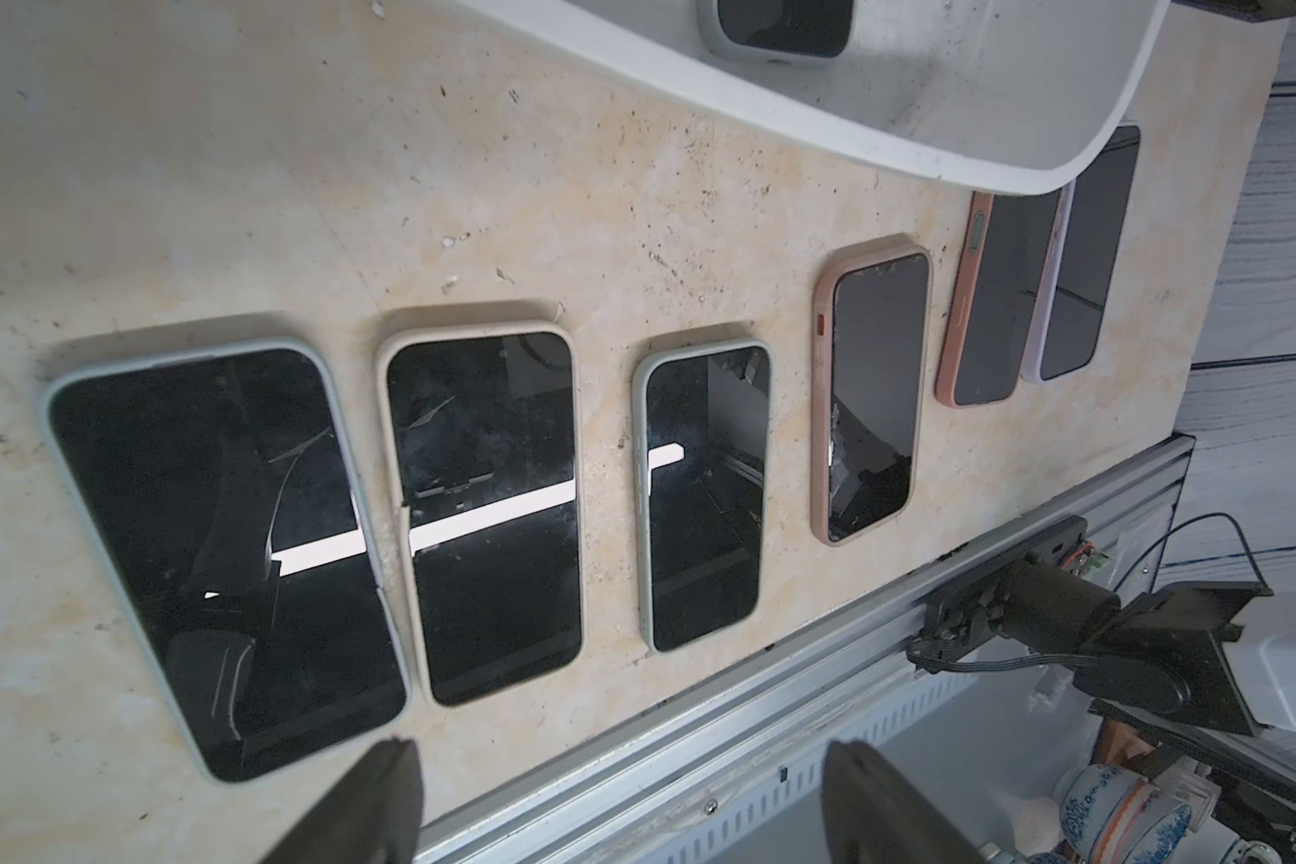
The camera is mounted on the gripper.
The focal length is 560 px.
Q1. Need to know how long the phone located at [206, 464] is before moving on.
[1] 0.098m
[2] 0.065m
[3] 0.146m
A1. 3

